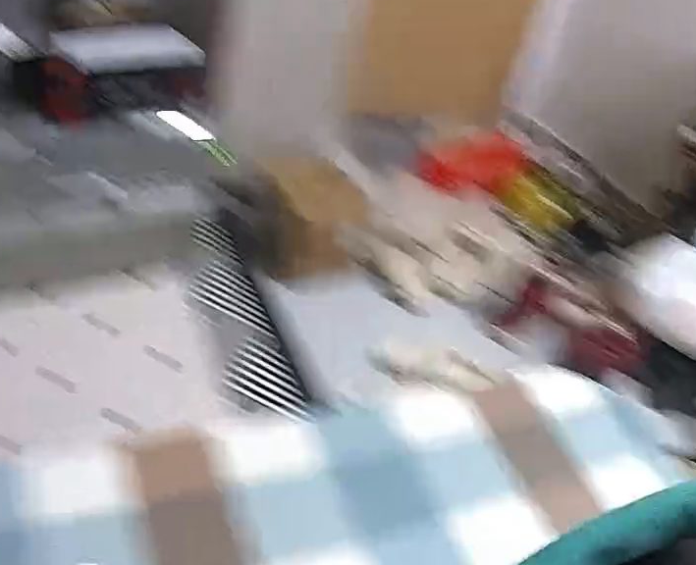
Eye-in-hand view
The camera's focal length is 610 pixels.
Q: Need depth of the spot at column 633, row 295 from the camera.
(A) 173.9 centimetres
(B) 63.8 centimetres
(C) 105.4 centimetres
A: C
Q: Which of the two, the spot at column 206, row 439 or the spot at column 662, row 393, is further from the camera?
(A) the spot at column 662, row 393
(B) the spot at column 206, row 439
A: A
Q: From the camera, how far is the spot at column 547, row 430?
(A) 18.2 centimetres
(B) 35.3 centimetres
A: B
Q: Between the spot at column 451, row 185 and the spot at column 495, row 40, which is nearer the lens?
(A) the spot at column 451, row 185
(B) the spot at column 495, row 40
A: A
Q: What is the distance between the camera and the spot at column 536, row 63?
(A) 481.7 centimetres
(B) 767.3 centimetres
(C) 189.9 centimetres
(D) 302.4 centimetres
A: C
